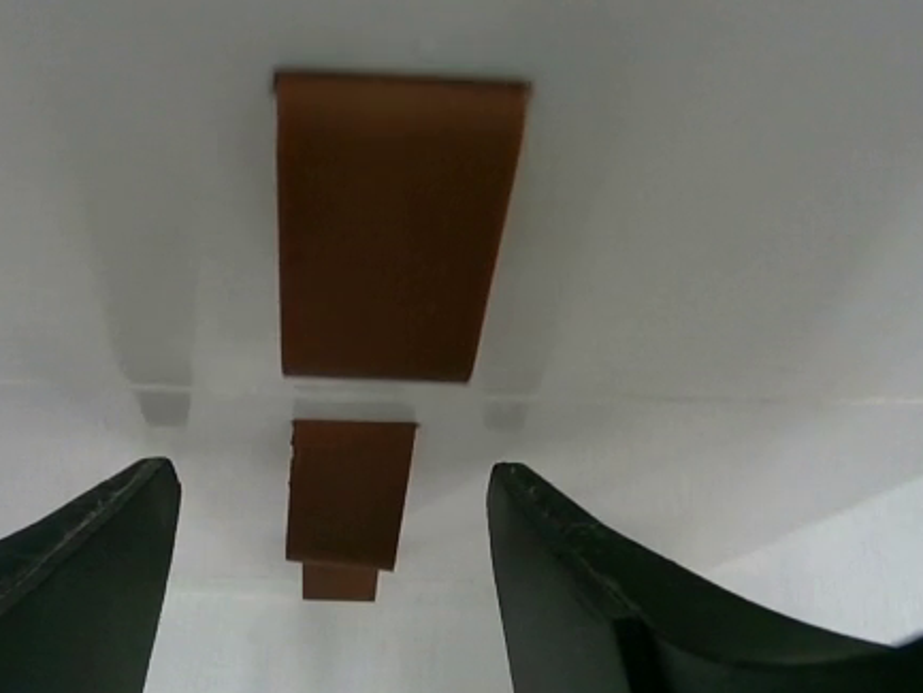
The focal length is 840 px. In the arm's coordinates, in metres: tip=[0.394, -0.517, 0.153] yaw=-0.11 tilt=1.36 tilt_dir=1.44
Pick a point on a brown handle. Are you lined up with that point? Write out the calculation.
Brown handle: pixel (352, 527)
Where the gripper would land if it went straight down: (331, 478)
Gap right in the picture ≈ 0.004 m
Gap up in the picture ≈ -0.008 m
Picture right, in the arm's axes = (cos(yaw), sin(yaw)) = (cos(-0.11), sin(-0.11)) = (0.994, -0.110)
Picture up, in the arm's axes = (-sin(yaw), cos(yaw)) = (0.110, 0.994)
Move = gap right × picture right + gap up × picture up = 0.004 × (0.994, -0.110) + (-0.008) × (0.110, 0.994) = (0.003, -0.008) m
Target = tip + move = (0.394, -0.517) + (0.003, -0.008) = (0.397, -0.525) m
Distance to move = √(0.003² + (-0.008)²) = 0.009 m
Lined up (within 0.02 m)? 0.009 < 0.02, so yes
